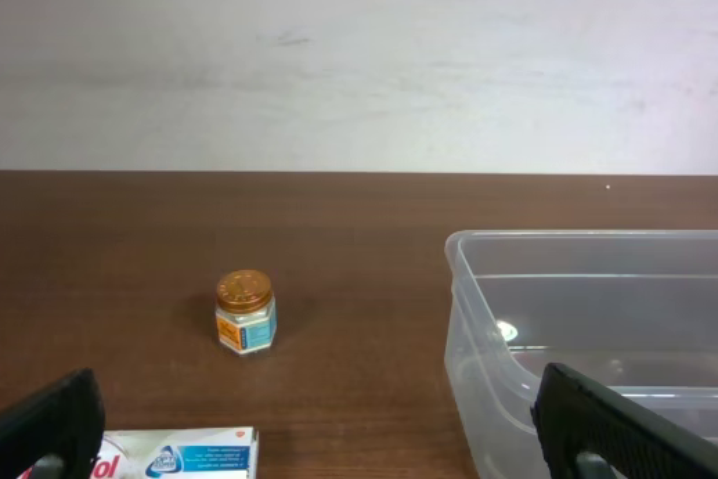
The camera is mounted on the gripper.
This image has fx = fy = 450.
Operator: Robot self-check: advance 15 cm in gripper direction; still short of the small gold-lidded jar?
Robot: yes
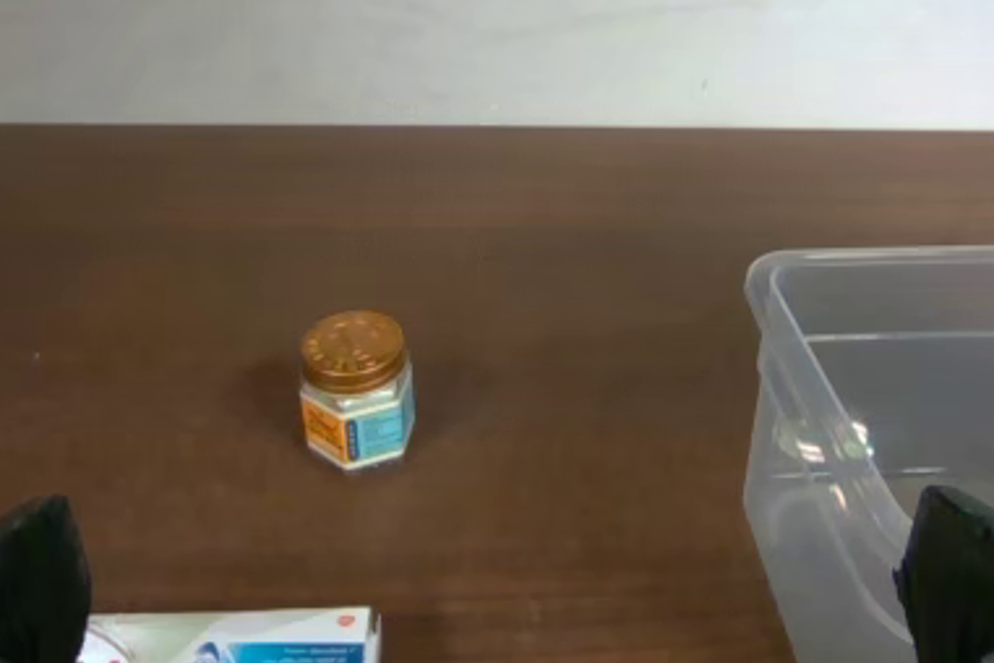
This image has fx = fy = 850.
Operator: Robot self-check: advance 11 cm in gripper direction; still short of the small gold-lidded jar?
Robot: yes
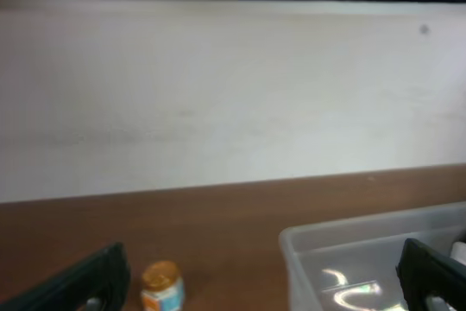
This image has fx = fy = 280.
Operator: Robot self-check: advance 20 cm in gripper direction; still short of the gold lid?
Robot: no
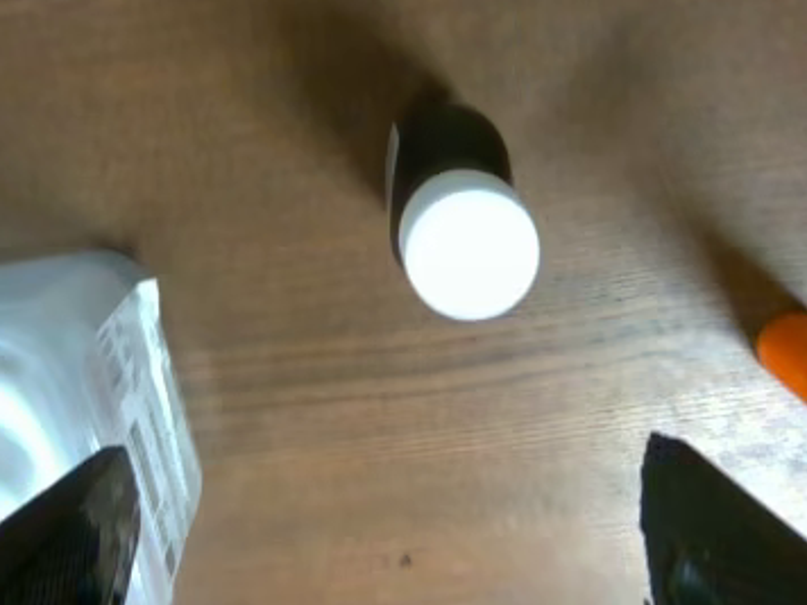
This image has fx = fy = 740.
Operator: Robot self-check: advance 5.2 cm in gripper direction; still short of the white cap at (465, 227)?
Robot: yes
